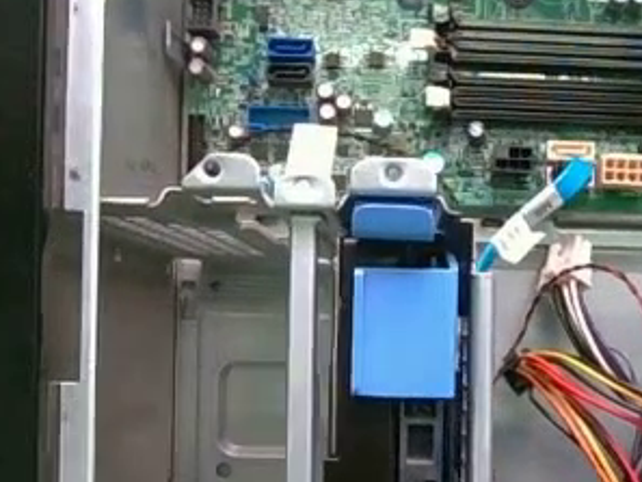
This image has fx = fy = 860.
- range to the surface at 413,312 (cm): 17.2
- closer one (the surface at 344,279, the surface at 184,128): surface at 344,279
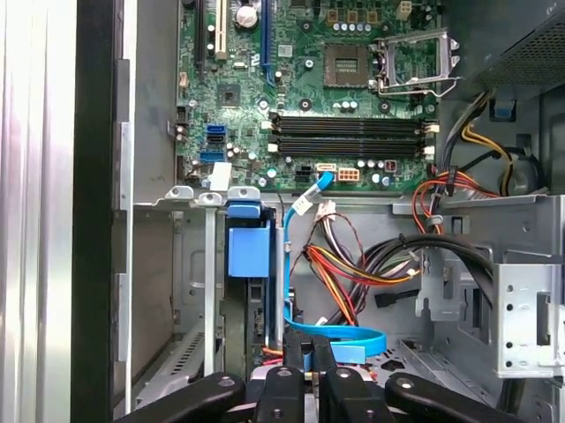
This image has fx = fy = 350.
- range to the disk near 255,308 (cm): 19.1
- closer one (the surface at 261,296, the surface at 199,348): surface at 261,296
